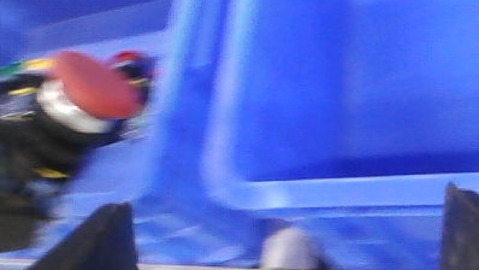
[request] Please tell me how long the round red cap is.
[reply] about 3.6 centimetres
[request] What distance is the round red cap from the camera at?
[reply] about 22.9 centimetres
